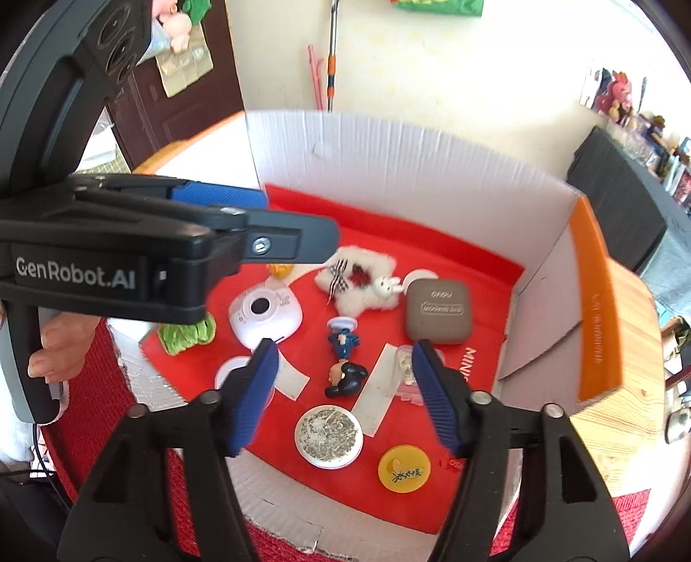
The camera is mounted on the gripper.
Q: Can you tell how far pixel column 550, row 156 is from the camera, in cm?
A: Along the camera's viewing axis, pixel column 550, row 156 is 82.6 cm out.
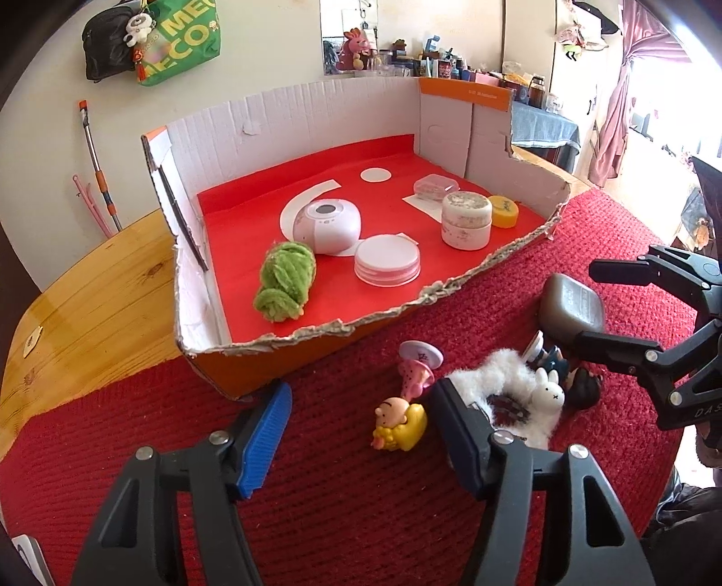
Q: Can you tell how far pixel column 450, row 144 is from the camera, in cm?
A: Along the camera's viewing axis, pixel column 450, row 144 is 25.3 cm out.
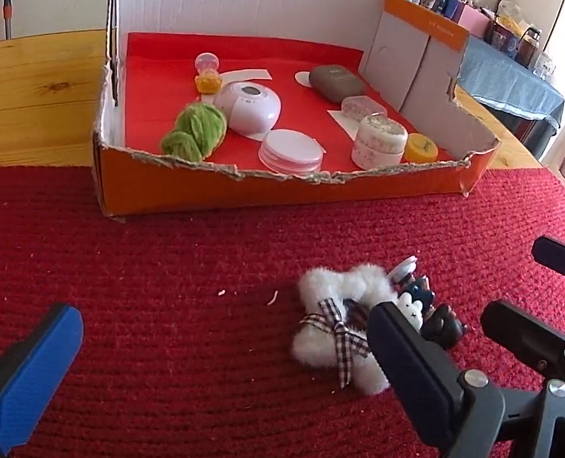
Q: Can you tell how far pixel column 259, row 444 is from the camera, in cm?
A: Along the camera's viewing axis, pixel column 259, row 444 is 10.9 cm out.
